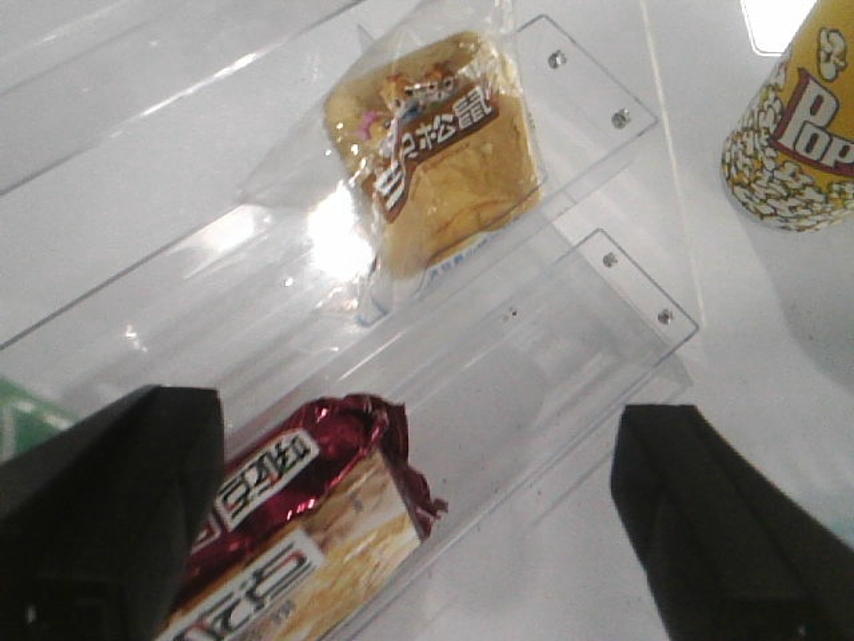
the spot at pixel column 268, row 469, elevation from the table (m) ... 0.126
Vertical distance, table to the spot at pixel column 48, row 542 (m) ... 0.284
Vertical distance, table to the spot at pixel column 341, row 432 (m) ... 0.128
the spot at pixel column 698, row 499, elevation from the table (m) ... 0.276
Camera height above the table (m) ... 0.361
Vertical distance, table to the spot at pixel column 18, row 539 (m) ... 0.286
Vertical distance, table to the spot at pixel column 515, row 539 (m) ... 0.000
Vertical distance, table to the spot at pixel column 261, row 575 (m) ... 0.118
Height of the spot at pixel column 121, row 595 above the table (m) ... 0.284
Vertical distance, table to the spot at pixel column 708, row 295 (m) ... 0.000
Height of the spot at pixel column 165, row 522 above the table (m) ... 0.274
